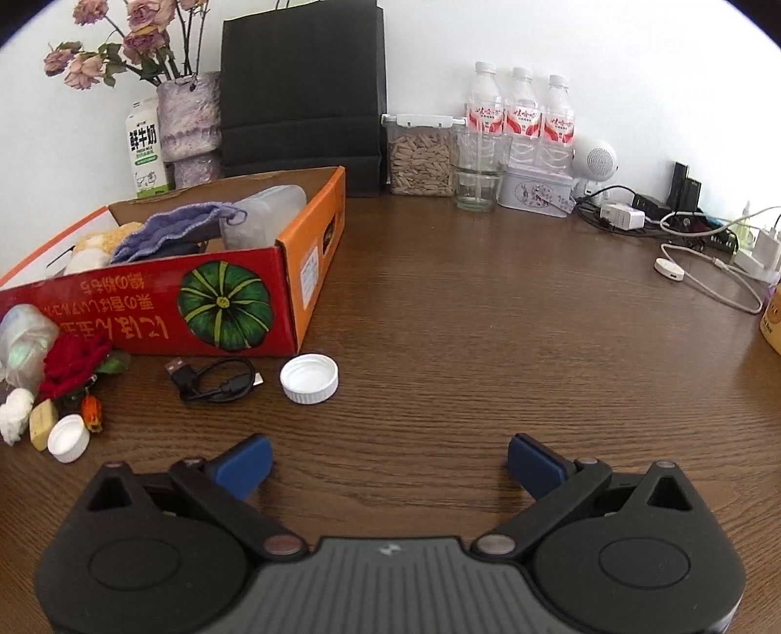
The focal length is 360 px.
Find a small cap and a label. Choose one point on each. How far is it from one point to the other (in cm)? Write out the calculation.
Small cap: pixel (310, 377), depth ≈ 18.3 cm
Label: pixel (524, 120), depth ≈ 45.5 cm
Offset across the image ≈ 45.1 cm
Depth offset = 45.5 − 18.3 = 27.2 cm
Distance = √(offset across the image² + depth offset²) = √(45.1² + 27.2²) = 52.7 cm
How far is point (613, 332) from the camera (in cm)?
23.3
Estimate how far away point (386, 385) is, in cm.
19.2
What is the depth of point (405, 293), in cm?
27.0
